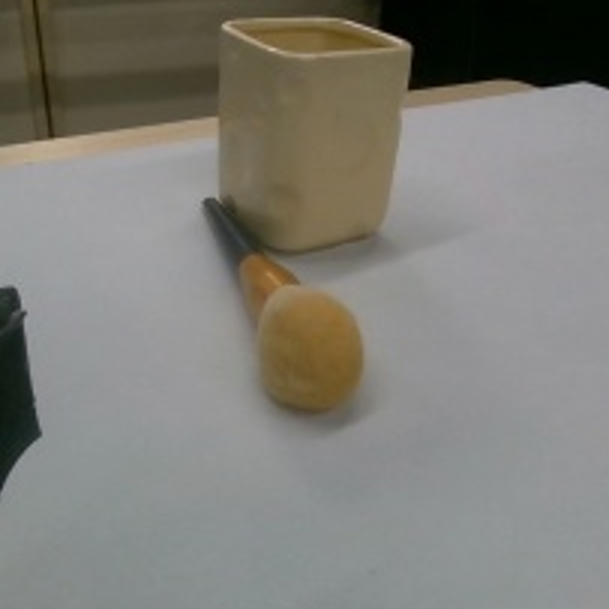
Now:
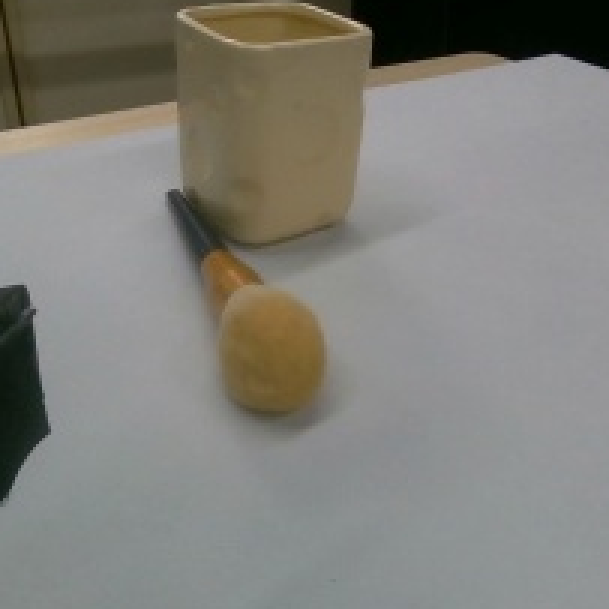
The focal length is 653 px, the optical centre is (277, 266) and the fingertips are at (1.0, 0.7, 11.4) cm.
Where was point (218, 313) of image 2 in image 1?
[257, 314]
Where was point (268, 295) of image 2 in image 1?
[308, 294]
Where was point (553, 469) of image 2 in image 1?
[584, 473]
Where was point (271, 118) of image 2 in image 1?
[312, 126]
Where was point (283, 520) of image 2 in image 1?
[321, 514]
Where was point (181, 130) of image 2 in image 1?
[220, 139]
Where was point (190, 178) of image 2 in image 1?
[227, 186]
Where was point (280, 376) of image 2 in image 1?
[320, 373]
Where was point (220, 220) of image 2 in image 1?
[257, 227]
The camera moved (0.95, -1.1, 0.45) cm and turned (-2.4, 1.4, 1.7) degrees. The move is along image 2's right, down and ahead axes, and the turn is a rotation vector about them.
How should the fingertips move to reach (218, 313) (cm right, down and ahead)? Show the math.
Match in image 1: (257, 314)
Lens distortion: small
Corrected for the turn = (257, 314) rotated by (2.4, -1.4, -1.7) degrees = (242, 287)
Shift in y = 287 - 313 = -26 px
Pixels from centre = 287 - 266 = 21 px
Depth = (focal length * move down - pixels from centre * move ahead) / shift = (653 * (-1.1) - 21 * 0.45) / (-26) = (-718.3 - 9.45) / (-26) = -727.75 / (-26) = 28.0 cm
Right of the camera = (x - centre x) * depth / focal length = (218 - 277) * 28.0 / 653 = -2.5 cm
Down from the camera = (y - centre y) * depth / focal length = (313 - 266) * 28.0 / 653 = 2.0 cm
Offset = (right, down, depth) - fingertips = (-2.5, 2.0, 28.0) - (1.0, 0.7, 11.4) = (-3.5, 1.3, 16.6) cm
Would the fingertips close on that exact spot? no
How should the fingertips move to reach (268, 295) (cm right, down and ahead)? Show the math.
Match in image 1: (308, 294)
Lens distortion: small
Corrected for the turn = (308, 294) rotated by (2.4, -1.4, -1.7) degrees = (292, 266)
Shift in y = 266 - 295 = -29 px
Pixels from centre = 266 - 266 = 0 px
Depth = (focal length * move down - pixels from centre * move ahead) / shift = (653 * (-1.1) - 0 * 0.45) / (-29) = (-718.3 - 0) / (-29) = -718.3 / (-29) = 24.8 cm
Right of the camera = (x - centre x) * depth / focal length = (268 - 277) * 24.8 / 653 = -0.3 cm
Down from the camera = (y - centre y) * depth / focal length = (295 - 266) * 24.8 / 653 = 1.1 cm
Offset = (right, down, depth) - fingertips = (-0.3, 1.1, 24.8) - (1.0, 0.7, 11.4) = (-1.3, 0.4, 13.4) cm
Would the fingertips close on that exact spot? no
